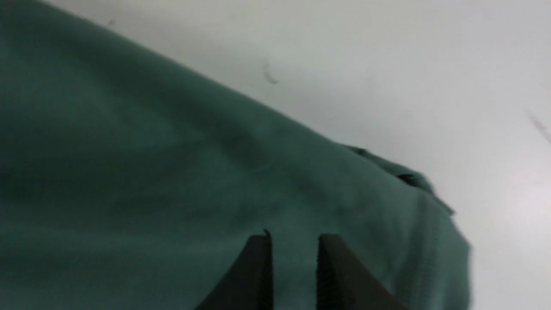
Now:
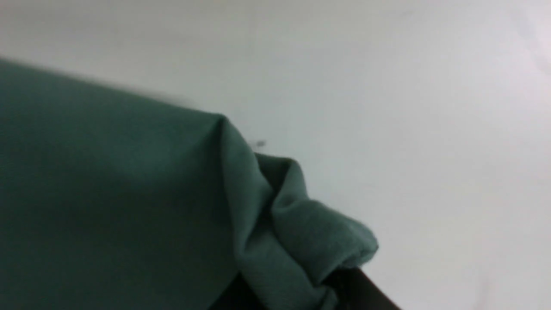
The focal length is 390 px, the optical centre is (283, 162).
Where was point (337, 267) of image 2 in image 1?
on the gripper
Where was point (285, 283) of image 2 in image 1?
on the gripper
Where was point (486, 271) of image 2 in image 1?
out of view
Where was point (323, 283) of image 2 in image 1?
on the gripper
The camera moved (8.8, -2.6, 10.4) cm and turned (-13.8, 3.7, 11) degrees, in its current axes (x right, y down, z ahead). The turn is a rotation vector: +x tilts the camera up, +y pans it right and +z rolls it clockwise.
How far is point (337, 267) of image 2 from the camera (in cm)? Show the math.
In image 1: it moves with the camera, so can't triangulate
Estimated depth ≈ 9.4 cm
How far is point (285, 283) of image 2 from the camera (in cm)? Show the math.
In image 1: it moves with the camera, so can't triangulate
Estimated depth ≈ 8.8 cm
